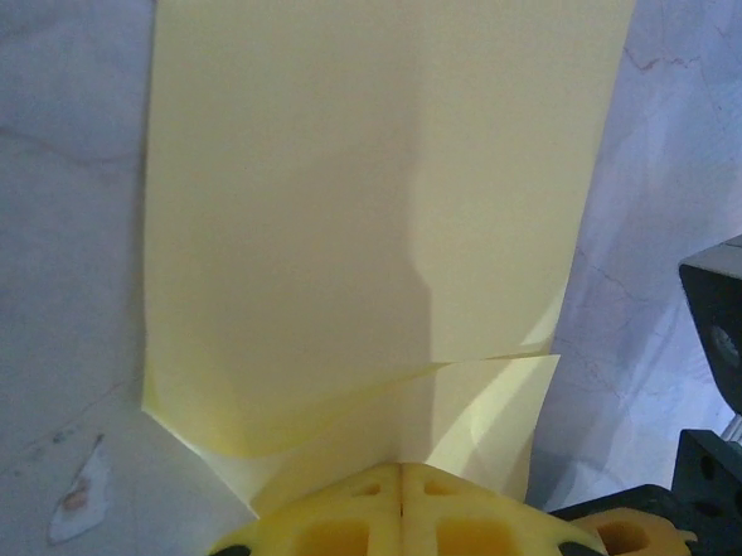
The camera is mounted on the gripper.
- In gripper terms, how much left/right and up/down until the tool tip points at the yellow sheet at x=371, y=167?
- 0.4 cm left, then 5.9 cm up
- what's the forward distance to the yellow sheet at x=371, y=167 from the fingertips along the tool axis
- 0.6 cm
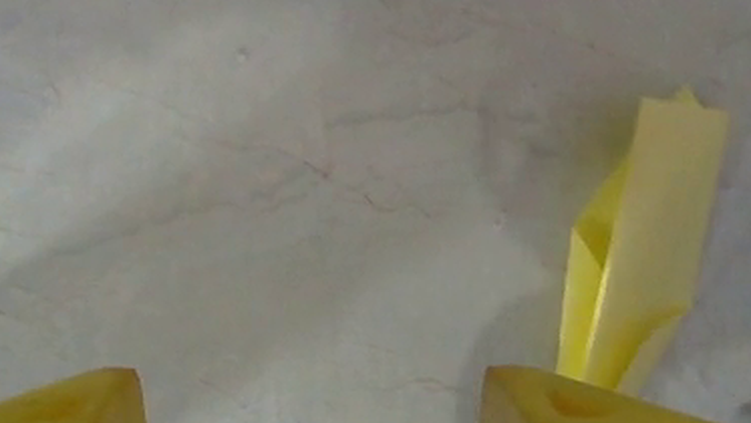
- what's the forward distance to the yellow paper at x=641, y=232 from the fingertips along the tool axis
- 22.6 cm
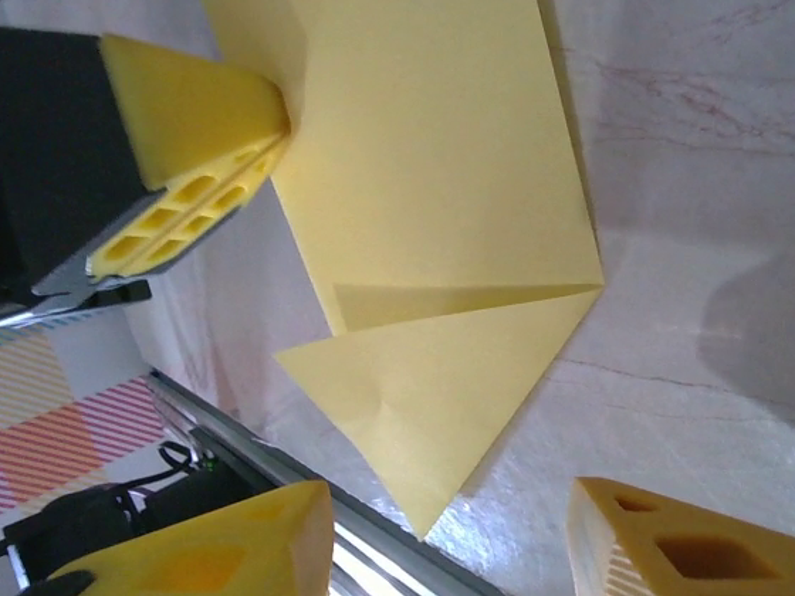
- what's the forward distance to the paper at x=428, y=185 from the fingertips along the tool axis
- 6.3 cm
